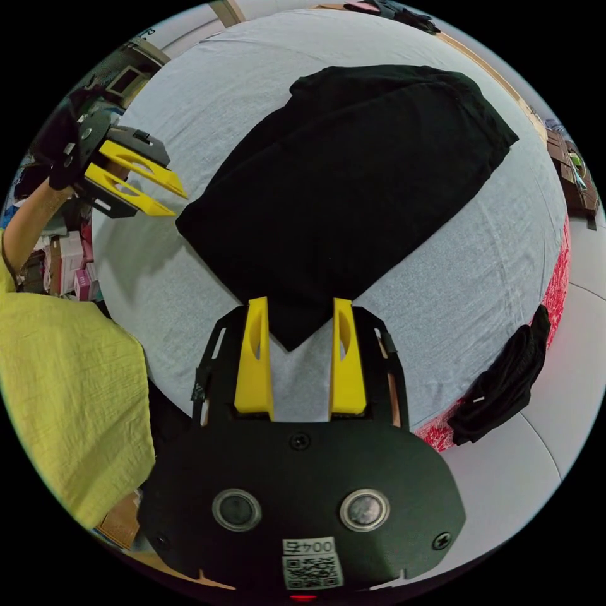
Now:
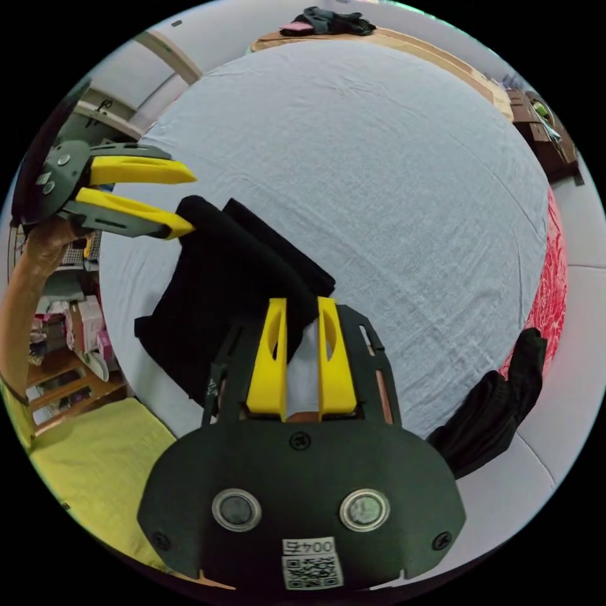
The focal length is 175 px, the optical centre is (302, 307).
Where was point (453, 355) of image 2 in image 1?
[507, 298]
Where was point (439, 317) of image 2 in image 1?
[504, 258]
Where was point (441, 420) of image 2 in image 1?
[486, 365]
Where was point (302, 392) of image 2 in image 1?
[396, 304]
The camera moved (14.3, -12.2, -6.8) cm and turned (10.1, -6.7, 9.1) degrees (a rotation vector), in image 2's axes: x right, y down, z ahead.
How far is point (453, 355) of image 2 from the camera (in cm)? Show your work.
In image 1: (507, 298)
Lens distortion: too large to triangulate
Depth by eye ≈ 21.0 cm
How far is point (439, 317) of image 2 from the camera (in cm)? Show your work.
In image 1: (504, 258)
Lens distortion: too large to triangulate
Depth by eye ≈ 21.0 cm
